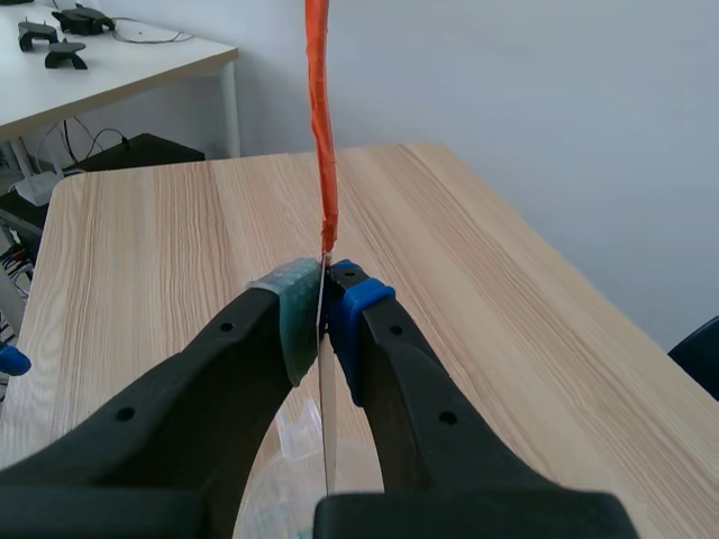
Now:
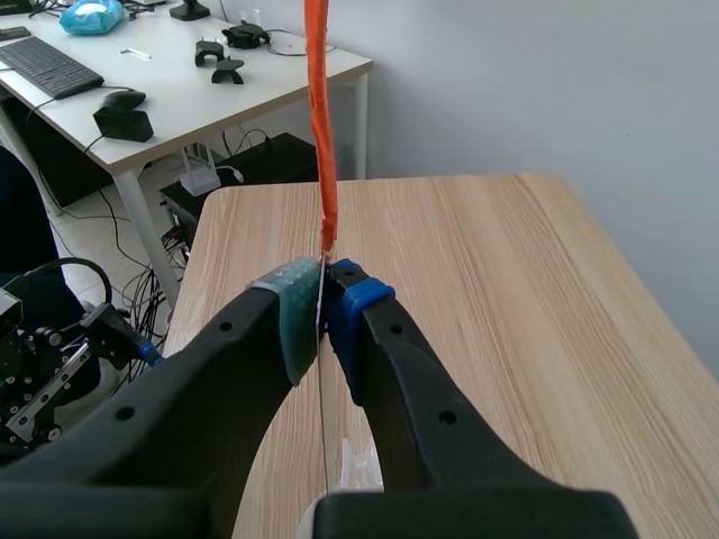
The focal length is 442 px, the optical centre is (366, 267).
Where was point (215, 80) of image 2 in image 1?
[49, 65]
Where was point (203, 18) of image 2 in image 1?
[25, 4]
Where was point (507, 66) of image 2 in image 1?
[377, 48]
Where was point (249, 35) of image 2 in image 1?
[89, 19]
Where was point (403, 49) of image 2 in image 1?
[270, 35]
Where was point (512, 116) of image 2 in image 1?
[387, 98]
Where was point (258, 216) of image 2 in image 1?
[126, 199]
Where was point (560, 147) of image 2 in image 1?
[434, 125]
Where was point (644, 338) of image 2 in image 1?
[544, 277]
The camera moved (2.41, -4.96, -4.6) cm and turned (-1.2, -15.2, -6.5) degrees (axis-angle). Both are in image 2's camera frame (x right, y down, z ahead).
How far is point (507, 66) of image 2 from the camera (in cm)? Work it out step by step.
Same point in image 1: (377, 48)
Lens distortion: small
With the camera's turn undone = (377, 48) rotated by (1.2, 15.2, 6.5) degrees = (526, 34)
Parallax in y = 34 − 66 = -32 px
Pixels from centre = 34 − 267 = -233 px
Depth = (focal length × move down − pixels from centre × move ahead) ÷ parallax = (442 × (-4.96) − (-233) × (-4.6)) ÷ (-32) = (-2192.32 − 1071.8) ÷ (-32) = -3264.12 ÷ (-32) = 102.0 cm
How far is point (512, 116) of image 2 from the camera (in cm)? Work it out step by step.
Same point in image 1: (387, 98)
Lens distortion: small
With the camera's turn undone = (387, 98) rotated by (1.2, 15.2, 6.5) degrees = (531, 88)
Parallax in y = 88 − 116 = -28 px
Pixels from centre = 88 − 267 = -179 px
Depth = (focal length × move down − pixels from centre × move ahead) ÷ parallax = (442 × (-4.96) − (-179) × (-4.6)) ÷ (-28) = (-2192.32 − 823.4) ÷ (-28) = -3015.72 ÷ (-28) = 107.7 cm
